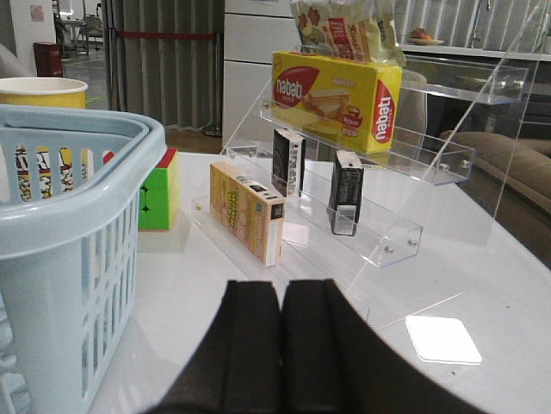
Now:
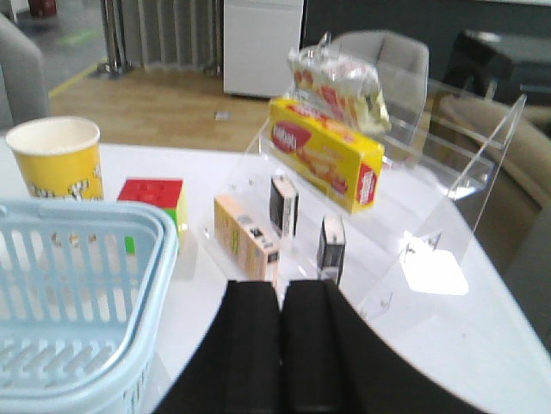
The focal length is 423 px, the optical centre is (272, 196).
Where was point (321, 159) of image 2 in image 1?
[330, 95]
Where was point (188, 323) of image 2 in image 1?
[176, 287]
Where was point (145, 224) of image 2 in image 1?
[125, 134]
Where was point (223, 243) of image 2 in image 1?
[219, 218]
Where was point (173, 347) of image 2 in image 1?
[156, 308]
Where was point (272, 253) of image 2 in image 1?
[276, 203]
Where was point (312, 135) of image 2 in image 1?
[319, 72]
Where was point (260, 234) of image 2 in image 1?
[262, 189]
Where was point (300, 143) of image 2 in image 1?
[306, 88]
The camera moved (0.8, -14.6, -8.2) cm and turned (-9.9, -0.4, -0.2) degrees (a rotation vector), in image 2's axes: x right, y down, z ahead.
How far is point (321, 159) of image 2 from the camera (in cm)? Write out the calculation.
In image 1: (330, 95)
Lens distortion: small
With the camera's turn undone = (330, 95) rotated by (9.9, 0.4, 0.2) degrees = (337, 14)
Shift in y = 14 - 159 = -145 px
Pixels from centre = 14 - 196 = -182 px
Depth = (focal length * move down - pixels from centre * move ahead) / shift = (423 * (-14.6) - (-182) * (-8.2)) / (-145) = (-6175.8 - 1492.4) / (-145) = -7668.2 / (-145) = 52.9 cm
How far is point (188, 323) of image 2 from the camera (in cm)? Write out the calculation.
In image 1: (176, 287)
Lens distortion: small
With the camera's turn undone = (176, 287) rotated by (9.9, 0.4, 0.2) degrees = (181, 212)
Shift in y = 212 - 323 = -111 px
Pixels from centre = 212 - 196 = 16 px
Depth = (focal length * move down - pixels from centre * move ahead) / shift = (423 * (-14.6) - 16 * (-8.2)) / (-111) = (-6175.8 - (-131.2)) / (-111) = -6044.6 / (-111) = 54.5 cm
